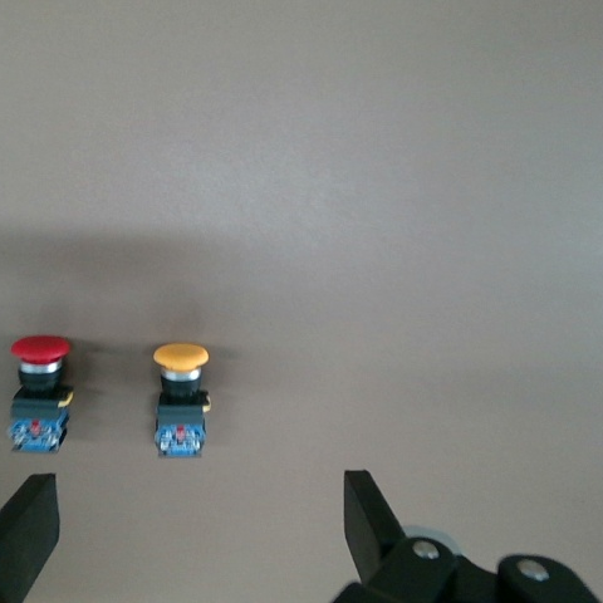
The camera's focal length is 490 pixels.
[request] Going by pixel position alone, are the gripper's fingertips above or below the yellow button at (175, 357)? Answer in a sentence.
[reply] In the photo, the gripper's fingertips are below the yellow button at (175, 357).
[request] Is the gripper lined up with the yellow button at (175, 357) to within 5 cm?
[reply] yes
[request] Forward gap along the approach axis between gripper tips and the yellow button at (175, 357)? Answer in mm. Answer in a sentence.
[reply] Measured along the approach axis, the fingertips are short of the yellow button at (175, 357) by 188 mm.
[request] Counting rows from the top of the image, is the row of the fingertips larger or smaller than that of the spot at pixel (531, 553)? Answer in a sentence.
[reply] The row number is smaller for the fingertips.
